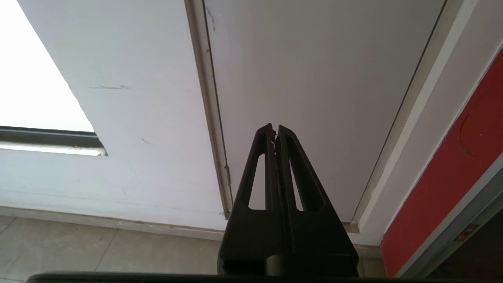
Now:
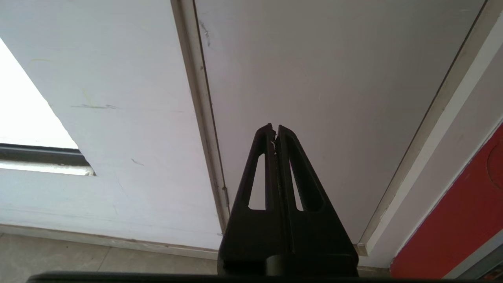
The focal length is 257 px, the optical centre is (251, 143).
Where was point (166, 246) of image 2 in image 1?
[171, 227]
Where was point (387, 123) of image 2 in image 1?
[372, 101]
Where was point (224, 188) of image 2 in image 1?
[226, 166]
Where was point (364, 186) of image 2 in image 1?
[355, 163]
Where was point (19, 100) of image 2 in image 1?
[39, 85]
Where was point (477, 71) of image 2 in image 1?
[447, 51]
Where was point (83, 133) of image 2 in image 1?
[98, 114]
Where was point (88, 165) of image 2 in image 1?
[101, 146]
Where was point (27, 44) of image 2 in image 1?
[54, 29]
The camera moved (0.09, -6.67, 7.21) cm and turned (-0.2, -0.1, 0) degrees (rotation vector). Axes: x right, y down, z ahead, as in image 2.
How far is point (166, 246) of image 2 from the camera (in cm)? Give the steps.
In image 1: (171, 227)
Lens distortion: small
Corrected for the turn = (171, 227) rotated by (0.2, 0.1, 0) degrees = (172, 226)
Disparity in y = 226 - 246 = -20 px
Pixels from centre = 226 - 143 = 83 px
Depth = (focal length * move down - pixels from centre * move ahead) / disparity = (257 * (-6.67) - 83 * 7.21) / (-20) = (-1714.19 - 598.43) / (-20) = -2312.62 / (-20) = 115.6 cm
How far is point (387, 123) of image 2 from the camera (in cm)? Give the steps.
In image 1: (372, 101)
Lens distortion: small
Corrected for the turn = (372, 101) rotated by (0.2, 0.1, 0) degrees = (373, 100)
Disparity in y = 100 - 123 = -23 px
Pixels from centre = 100 - 143 = -43 px
Depth = (focal length * move down - pixels from centre * move ahead) / disparity = (257 * (-6.67) - (-43) * 7.21) / (-23) = (-1714.19 - (-310.03)) / (-23) = -1404.16 / (-23) = 61.1 cm
